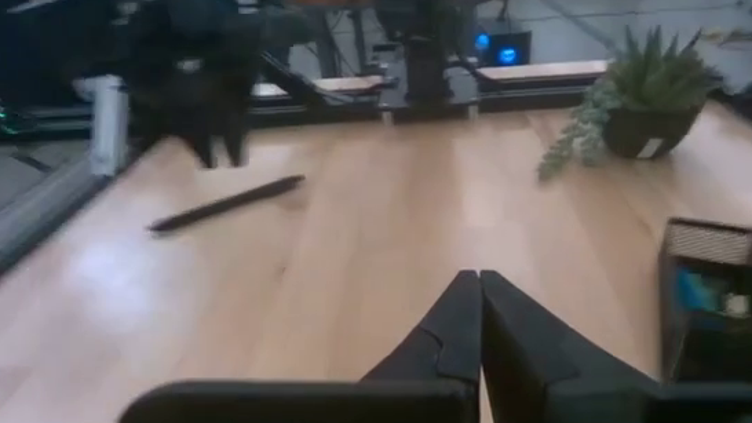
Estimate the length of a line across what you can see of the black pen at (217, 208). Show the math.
Real span ≈ 14.2 cm
Edge pixels: (152, 231), (304, 178)
Span in pixels = √((304 − 152)² + (231 − 178)²) = 161 px
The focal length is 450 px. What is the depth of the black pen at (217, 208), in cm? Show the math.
Depth = focal length × real span / span in pixels = 450 × 14.2 / 161 = 39.7 cm
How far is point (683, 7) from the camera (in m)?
3.89
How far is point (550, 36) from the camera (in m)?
3.49
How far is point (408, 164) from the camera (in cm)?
47.3
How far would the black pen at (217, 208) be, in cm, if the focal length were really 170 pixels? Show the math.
Depth = focal length × real span / span in pixels = 170 × 14.2 / 161 = 15.0 cm
